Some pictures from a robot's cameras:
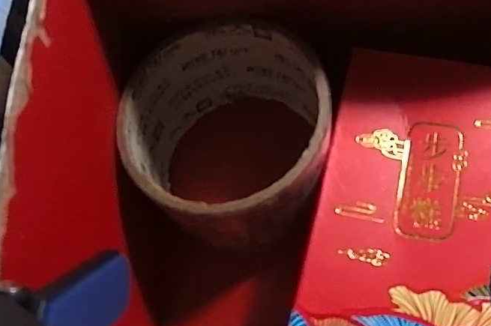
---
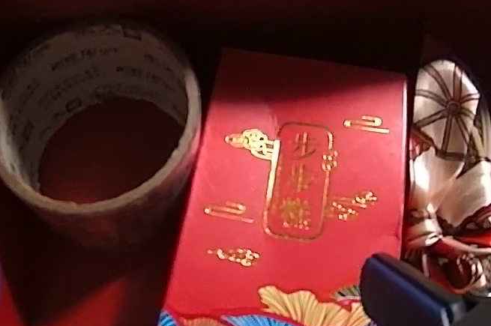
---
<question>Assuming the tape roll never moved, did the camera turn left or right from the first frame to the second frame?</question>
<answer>right</answer>
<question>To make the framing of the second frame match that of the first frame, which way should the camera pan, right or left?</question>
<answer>left</answer>
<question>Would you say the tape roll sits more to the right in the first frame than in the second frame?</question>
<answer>yes</answer>
